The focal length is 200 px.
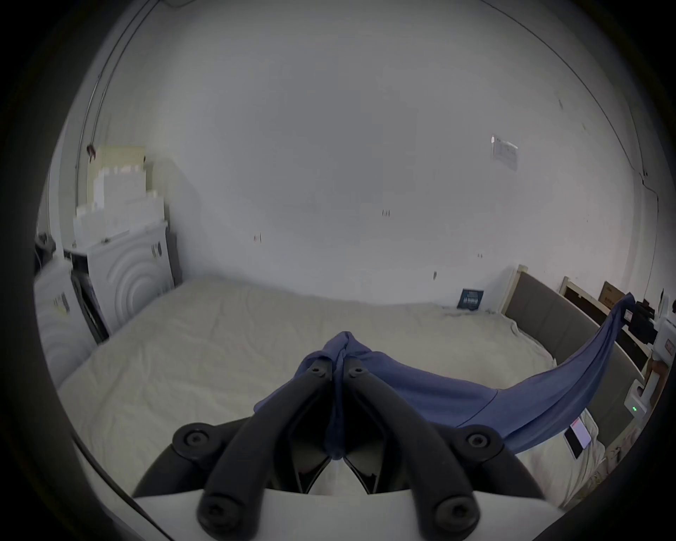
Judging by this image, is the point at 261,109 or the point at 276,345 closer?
the point at 276,345

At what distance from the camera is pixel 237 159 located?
852mm

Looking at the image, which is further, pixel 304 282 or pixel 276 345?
pixel 304 282

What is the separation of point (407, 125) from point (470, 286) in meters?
0.980

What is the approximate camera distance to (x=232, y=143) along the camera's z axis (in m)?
0.818

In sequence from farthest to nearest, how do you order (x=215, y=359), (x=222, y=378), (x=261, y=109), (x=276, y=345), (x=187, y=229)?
(x=187, y=229) → (x=261, y=109) → (x=276, y=345) → (x=215, y=359) → (x=222, y=378)

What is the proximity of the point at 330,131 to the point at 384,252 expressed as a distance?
0.663 m

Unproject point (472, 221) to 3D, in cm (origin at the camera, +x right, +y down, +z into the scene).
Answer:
(74.2, -27.5, 92.7)

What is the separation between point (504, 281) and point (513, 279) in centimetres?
8.4

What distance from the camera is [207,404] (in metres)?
0.390

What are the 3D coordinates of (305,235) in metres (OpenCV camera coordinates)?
(-0.169, -0.183, 0.998)

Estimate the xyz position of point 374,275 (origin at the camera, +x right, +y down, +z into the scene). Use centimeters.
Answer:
(19.0, 2.4, 106.4)

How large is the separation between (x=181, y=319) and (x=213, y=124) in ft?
3.354

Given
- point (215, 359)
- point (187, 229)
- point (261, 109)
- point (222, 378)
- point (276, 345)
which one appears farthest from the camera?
point (187, 229)

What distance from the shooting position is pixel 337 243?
3.310ft

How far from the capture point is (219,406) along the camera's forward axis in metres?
0.398

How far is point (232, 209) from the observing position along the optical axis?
3.132 feet

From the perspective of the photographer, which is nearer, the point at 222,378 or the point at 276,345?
the point at 222,378

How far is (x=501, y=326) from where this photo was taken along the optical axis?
866 millimetres

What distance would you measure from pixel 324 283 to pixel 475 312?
0.940m

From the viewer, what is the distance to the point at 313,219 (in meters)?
0.968

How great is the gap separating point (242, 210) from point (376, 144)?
2.492ft

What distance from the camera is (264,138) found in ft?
2.667
